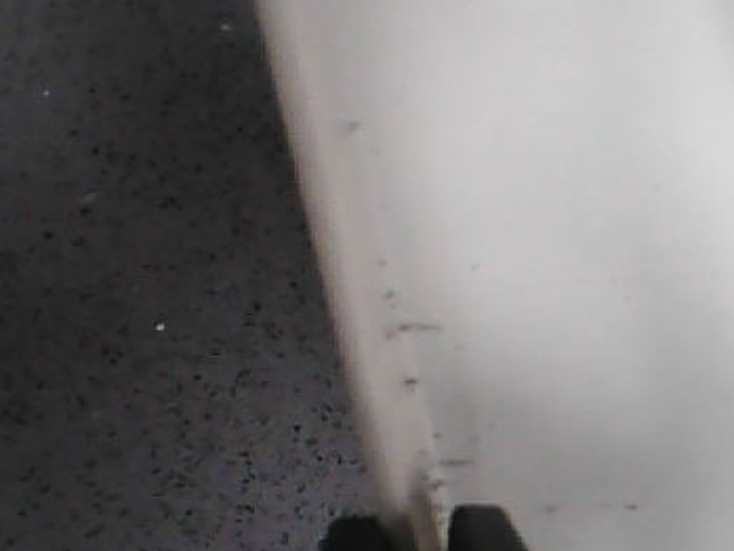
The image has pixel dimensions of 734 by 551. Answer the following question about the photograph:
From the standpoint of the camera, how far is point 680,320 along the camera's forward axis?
135mm

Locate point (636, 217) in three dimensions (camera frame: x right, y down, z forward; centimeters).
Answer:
(3.5, -0.8, 13.5)

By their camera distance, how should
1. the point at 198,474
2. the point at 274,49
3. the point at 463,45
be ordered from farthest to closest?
the point at 198,474 > the point at 274,49 > the point at 463,45

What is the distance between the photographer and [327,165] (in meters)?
0.136

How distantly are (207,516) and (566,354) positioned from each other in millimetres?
140

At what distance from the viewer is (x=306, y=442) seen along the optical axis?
0.832 feet

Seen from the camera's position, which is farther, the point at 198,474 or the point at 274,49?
the point at 198,474

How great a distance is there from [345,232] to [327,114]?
0.015m

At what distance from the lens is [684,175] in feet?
0.444

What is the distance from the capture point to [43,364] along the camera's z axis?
26.0cm

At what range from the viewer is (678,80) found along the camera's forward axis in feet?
0.443

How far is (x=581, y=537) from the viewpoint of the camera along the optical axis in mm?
134

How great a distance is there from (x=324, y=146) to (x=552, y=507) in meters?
0.055

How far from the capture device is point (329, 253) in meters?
0.163

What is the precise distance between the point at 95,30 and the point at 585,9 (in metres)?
0.186

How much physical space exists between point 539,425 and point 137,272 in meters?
0.155

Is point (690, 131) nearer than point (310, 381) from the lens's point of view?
Yes

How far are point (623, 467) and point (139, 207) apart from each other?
169 millimetres

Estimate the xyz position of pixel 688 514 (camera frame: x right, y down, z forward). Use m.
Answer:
(0.042, 0.031, 0.134)

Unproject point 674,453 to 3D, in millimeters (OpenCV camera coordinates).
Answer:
(40, 23, 134)

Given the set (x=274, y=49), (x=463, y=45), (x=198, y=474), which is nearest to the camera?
(x=463, y=45)

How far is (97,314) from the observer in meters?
0.263

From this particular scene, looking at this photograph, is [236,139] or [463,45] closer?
[463,45]
